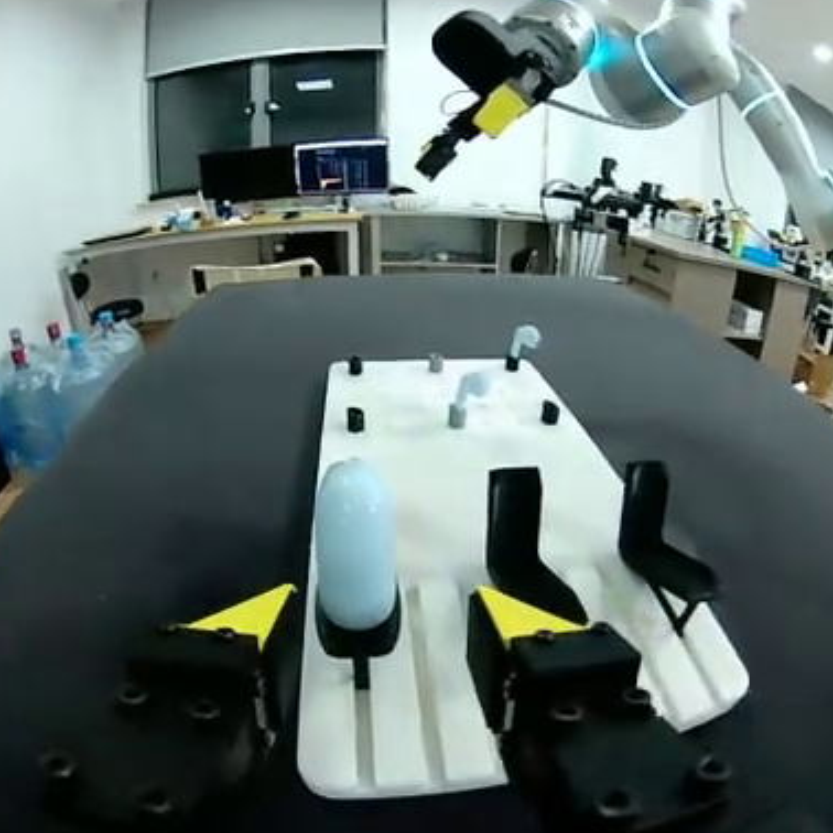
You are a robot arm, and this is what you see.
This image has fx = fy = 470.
the case at (355, 536) length	5.1 cm
the case at (355, 536) measured width	2.3 cm
